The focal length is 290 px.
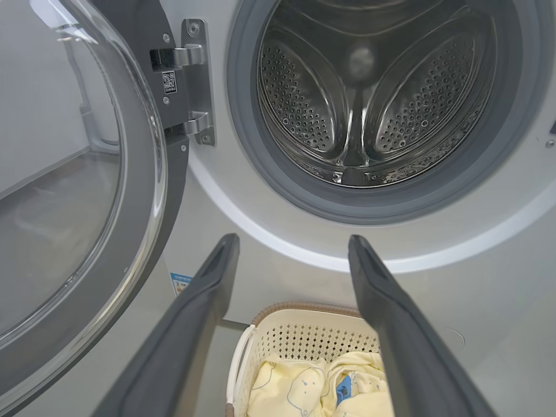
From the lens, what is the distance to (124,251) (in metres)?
0.24

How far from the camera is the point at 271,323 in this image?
460mm

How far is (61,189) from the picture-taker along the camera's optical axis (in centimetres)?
23.2

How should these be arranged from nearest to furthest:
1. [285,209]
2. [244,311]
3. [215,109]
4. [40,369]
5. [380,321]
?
[380,321], [40,369], [215,109], [285,209], [244,311]

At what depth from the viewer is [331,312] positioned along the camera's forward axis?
462mm

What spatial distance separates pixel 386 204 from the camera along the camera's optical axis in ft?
1.19

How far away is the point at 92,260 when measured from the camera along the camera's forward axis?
0.26 m

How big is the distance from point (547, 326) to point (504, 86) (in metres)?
0.62

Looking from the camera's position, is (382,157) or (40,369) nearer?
(40,369)

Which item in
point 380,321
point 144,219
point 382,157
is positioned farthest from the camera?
point 382,157

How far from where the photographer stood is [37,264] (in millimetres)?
232

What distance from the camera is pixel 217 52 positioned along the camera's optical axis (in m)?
0.30

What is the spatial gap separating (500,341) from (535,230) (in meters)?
0.23

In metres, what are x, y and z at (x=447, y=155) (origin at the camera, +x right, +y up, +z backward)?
(0.204, 0.064, -0.331)

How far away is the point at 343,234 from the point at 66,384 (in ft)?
1.70

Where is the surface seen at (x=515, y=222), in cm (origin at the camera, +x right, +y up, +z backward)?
(28.2, -1.7, -32.2)

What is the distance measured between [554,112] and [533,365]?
529mm

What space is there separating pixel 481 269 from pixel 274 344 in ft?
1.09

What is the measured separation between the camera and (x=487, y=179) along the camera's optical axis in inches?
12.28

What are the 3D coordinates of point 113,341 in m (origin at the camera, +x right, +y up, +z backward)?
(-0.305, -0.248, -0.544)

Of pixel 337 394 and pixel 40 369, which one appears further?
pixel 337 394

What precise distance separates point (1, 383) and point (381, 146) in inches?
26.32

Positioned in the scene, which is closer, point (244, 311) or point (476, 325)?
point (476, 325)
